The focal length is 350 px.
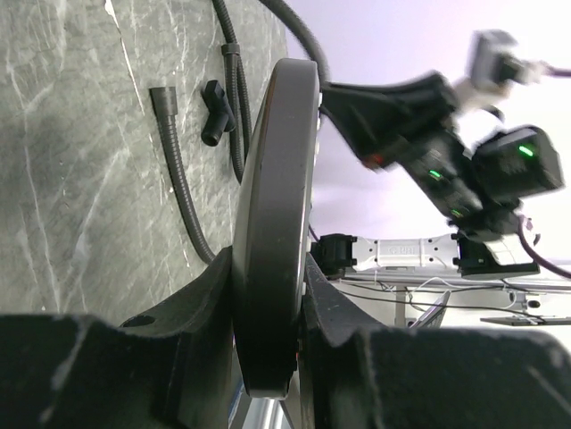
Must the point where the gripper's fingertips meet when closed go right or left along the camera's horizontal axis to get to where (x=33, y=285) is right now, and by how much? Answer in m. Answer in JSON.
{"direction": "left", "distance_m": 0.147}

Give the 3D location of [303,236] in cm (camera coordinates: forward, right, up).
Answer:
(9.0, 0.5, -0.5)

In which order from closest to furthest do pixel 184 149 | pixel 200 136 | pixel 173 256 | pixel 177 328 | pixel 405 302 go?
pixel 177 328, pixel 173 256, pixel 184 149, pixel 200 136, pixel 405 302

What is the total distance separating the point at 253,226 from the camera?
0.288 ft

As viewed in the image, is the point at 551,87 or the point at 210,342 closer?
the point at 210,342

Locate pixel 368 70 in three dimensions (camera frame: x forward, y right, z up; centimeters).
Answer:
(83.1, 20.0, 35.0)

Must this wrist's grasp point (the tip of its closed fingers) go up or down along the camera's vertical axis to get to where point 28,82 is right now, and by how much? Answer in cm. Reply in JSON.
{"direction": "up", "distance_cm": 9.9}

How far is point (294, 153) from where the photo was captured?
9.2 centimetres

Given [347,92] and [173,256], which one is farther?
[173,256]

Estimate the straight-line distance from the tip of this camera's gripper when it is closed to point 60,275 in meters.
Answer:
0.165

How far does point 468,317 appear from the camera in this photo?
3.875ft

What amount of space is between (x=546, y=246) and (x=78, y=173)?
116.9 centimetres

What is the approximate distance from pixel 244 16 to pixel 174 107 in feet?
1.001

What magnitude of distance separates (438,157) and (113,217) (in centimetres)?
30.0

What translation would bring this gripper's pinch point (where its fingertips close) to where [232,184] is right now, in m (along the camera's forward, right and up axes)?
(0.353, -0.068, 0.064)

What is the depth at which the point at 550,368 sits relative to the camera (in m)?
0.032

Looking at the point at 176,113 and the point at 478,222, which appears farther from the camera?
the point at 478,222

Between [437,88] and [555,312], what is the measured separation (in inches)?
36.94

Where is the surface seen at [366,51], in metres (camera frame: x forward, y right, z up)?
(0.814, 0.192, 0.387)

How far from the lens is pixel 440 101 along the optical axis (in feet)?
1.011

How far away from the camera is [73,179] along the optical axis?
0.787 ft

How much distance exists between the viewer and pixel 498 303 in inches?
40.13

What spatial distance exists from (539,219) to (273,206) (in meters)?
1.119

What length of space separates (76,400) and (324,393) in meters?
0.038

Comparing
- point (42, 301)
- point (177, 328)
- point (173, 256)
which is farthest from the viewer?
point (173, 256)

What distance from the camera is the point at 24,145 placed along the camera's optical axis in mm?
207

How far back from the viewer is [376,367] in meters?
0.034
